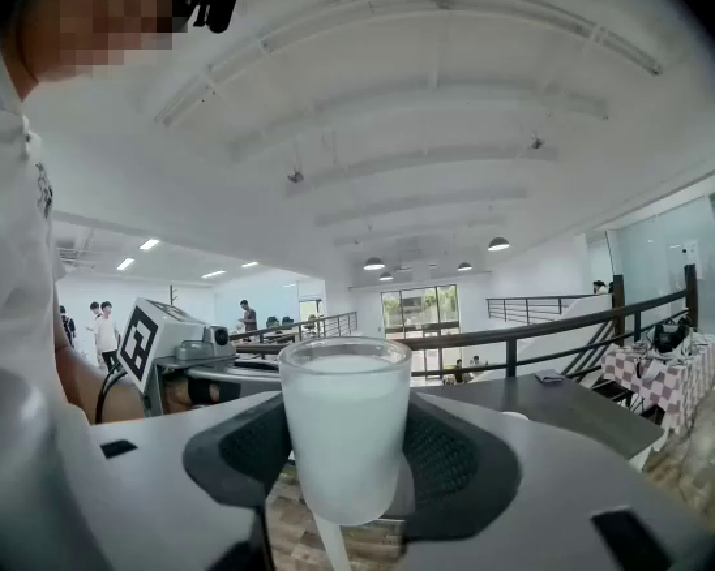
camera range to the spot at (466, 215): 5.17 metres.
the spot at (324, 121) depth (from camera): 2.28 metres.
direct distance the spot at (324, 121)–the spot at (364, 304): 7.81 metres.
the spot at (467, 320) z-depth: 7.97 metres.
point-to-point distance the spot at (313, 295)–the spot at (466, 215): 5.49 metres.
the spot at (313, 295) distance to camera: 6.79 metres.
